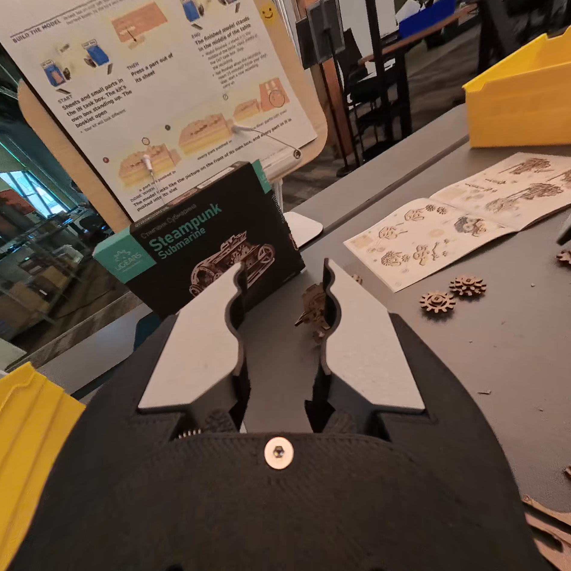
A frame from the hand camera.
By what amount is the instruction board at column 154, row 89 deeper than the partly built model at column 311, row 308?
65 millimeters
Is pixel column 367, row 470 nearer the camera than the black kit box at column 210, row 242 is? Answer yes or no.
yes
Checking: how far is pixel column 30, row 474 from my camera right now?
223 millimeters
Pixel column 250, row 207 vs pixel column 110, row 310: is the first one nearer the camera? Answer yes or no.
yes
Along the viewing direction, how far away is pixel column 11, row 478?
209 millimeters
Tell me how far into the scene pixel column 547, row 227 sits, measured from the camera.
259 millimeters
